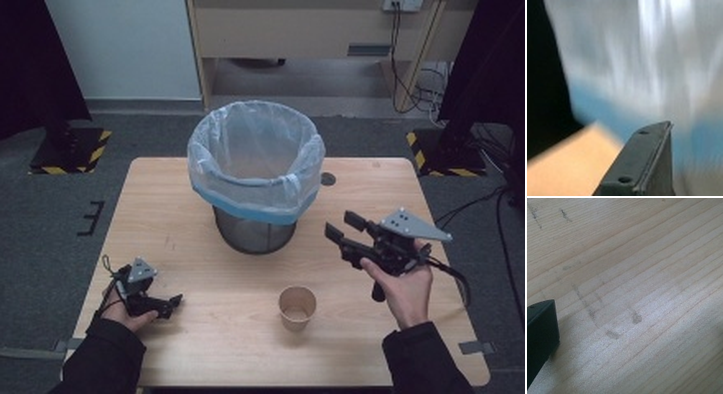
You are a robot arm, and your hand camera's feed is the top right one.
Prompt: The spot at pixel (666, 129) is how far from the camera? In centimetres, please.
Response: 10.3

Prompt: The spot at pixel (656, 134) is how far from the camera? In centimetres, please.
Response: 9.8

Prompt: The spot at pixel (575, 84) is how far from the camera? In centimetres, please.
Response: 25.0

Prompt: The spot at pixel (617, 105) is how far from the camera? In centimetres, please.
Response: 20.5

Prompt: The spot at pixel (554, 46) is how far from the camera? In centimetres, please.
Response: 159.6

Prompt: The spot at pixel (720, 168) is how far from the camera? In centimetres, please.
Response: 23.7

